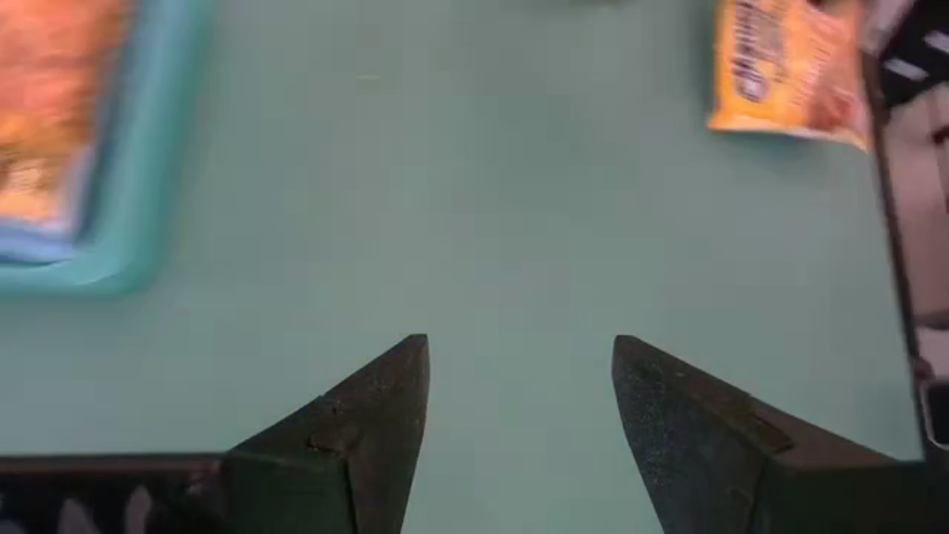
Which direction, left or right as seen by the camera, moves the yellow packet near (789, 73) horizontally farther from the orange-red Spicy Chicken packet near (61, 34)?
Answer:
right
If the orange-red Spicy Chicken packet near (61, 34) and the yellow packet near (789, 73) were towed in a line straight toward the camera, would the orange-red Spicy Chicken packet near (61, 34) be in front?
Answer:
yes
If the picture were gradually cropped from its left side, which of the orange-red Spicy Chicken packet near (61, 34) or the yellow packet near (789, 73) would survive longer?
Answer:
the yellow packet
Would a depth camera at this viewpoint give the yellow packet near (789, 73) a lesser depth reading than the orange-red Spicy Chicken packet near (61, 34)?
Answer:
no
